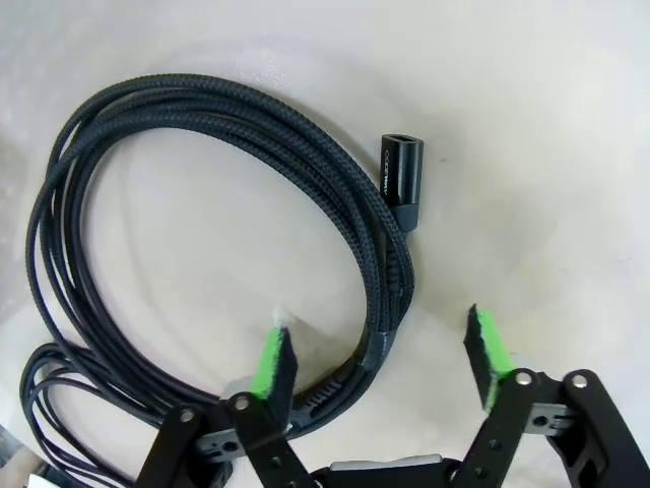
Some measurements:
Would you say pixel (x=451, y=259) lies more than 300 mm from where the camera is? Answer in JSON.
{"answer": false}
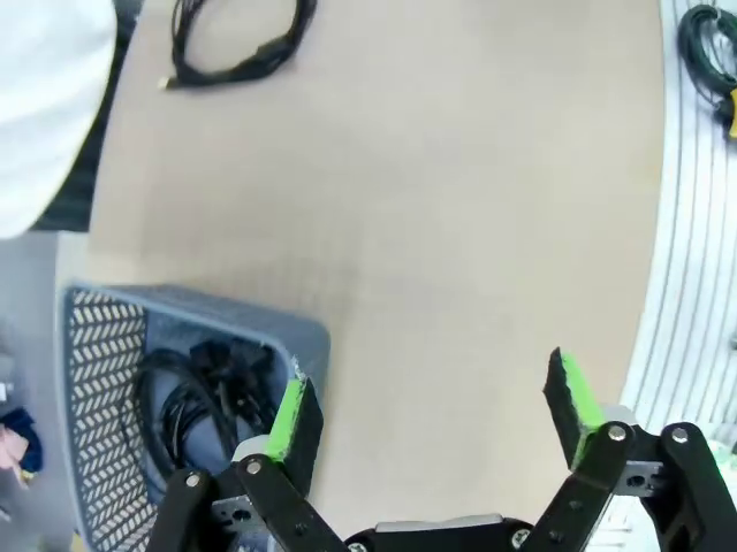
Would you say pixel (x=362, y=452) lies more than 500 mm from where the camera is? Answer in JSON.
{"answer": false}
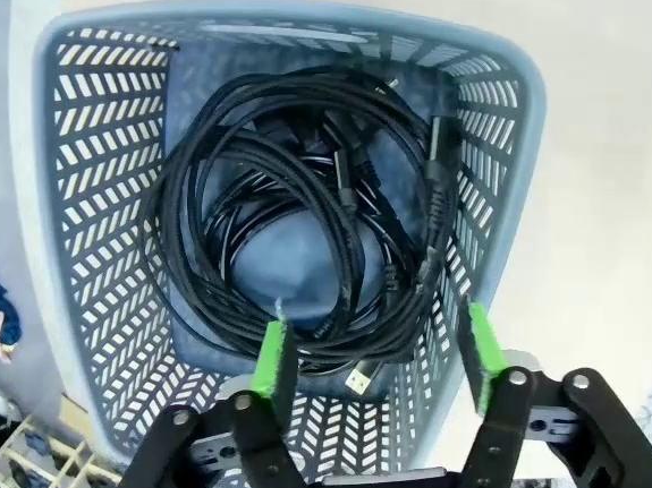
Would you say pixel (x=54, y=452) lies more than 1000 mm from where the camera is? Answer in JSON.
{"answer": true}
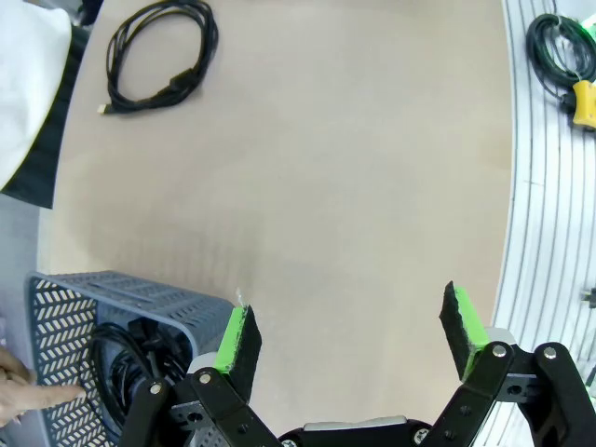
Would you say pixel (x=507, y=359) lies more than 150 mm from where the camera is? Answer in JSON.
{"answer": false}
